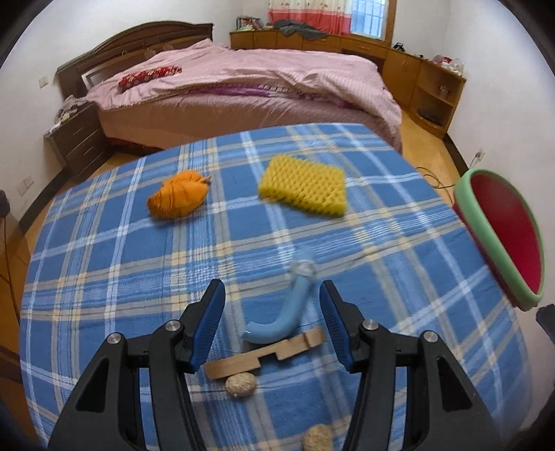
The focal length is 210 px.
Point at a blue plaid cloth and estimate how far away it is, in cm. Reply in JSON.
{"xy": [108, 268], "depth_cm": 14.7}
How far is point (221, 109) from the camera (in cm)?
73.8
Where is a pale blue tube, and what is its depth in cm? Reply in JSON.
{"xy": [259, 334], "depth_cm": 11.1}
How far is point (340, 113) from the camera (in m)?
0.62
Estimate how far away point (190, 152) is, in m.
0.25
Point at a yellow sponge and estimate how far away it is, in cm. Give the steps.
Pixel: (313, 187)
Endpoints: (263, 175), (346, 194)
Size in the image = sqrt((346 - 263)^2 + (194 - 175)^2) = 85 px
Actual size: about 8.0 cm
Depth = focal length * actual size / size in the image = 210 * 8.0 / 85 = 19.8 cm
